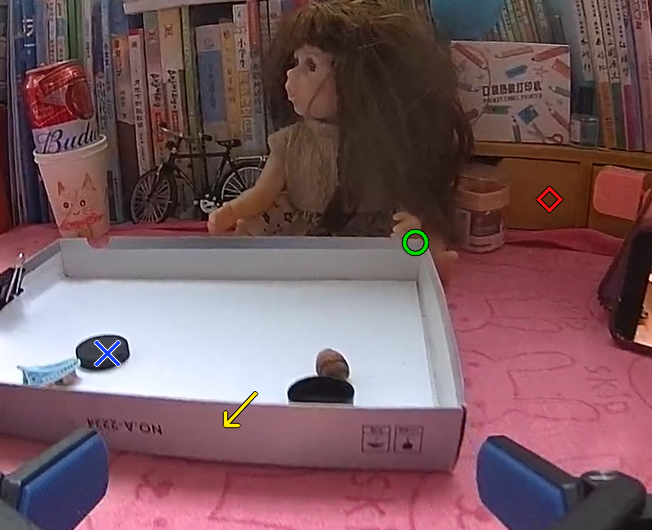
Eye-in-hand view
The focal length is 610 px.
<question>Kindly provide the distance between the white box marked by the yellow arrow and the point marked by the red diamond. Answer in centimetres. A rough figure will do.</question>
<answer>42 cm</answer>
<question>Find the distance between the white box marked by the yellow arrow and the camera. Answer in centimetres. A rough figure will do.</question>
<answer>26 cm</answer>
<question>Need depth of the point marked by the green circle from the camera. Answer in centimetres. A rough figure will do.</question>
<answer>45 cm</answer>
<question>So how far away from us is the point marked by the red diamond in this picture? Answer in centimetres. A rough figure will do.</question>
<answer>56 cm</answer>
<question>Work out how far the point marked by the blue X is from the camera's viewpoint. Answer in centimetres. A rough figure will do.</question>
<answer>34 cm</answer>
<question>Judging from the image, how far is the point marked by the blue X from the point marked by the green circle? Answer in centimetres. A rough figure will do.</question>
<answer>24 cm</answer>
